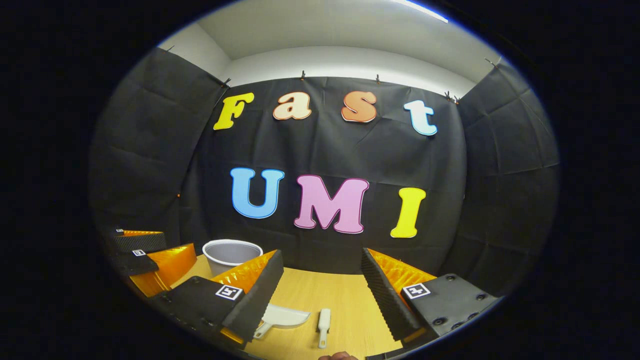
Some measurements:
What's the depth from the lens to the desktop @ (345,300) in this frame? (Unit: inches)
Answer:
18.9
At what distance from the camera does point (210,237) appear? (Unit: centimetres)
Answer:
72.2
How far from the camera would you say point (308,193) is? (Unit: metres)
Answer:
0.671
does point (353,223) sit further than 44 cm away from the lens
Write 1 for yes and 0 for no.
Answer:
1
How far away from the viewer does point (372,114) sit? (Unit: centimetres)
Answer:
67.5
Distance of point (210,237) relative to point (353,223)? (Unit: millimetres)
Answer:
804
